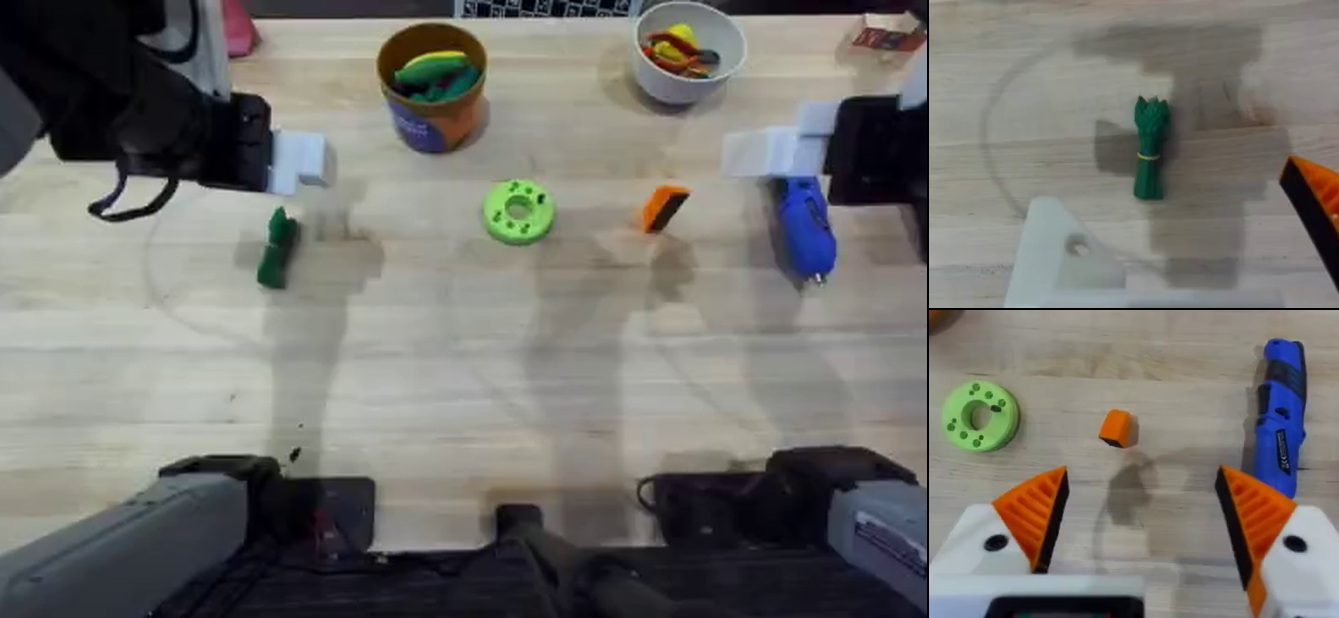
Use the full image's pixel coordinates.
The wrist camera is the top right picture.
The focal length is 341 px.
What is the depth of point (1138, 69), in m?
0.338
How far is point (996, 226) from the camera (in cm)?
37.0
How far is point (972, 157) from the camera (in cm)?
36.3
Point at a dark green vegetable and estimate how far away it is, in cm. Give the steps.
Location: (1150, 148)
Edges: (1152, 97), (1152, 199)
Size in pixels = 199 - 97 = 102 px
Real size: about 10.0 cm
Depth = focal length * real size / size in pixels = 341 * 10.0 / 102 = 33.4 cm
